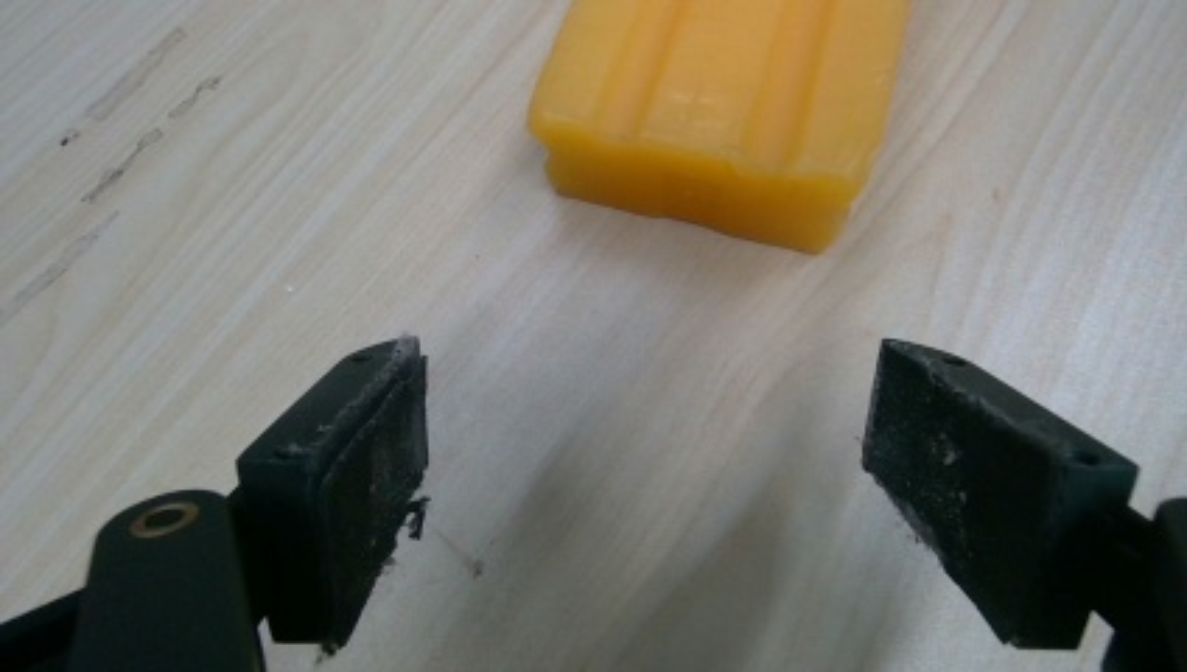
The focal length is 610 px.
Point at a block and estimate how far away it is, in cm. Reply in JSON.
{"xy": [729, 105], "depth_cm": 12.1}
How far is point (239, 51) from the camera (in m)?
0.185
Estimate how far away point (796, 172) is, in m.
0.116
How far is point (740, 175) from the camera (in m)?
0.119
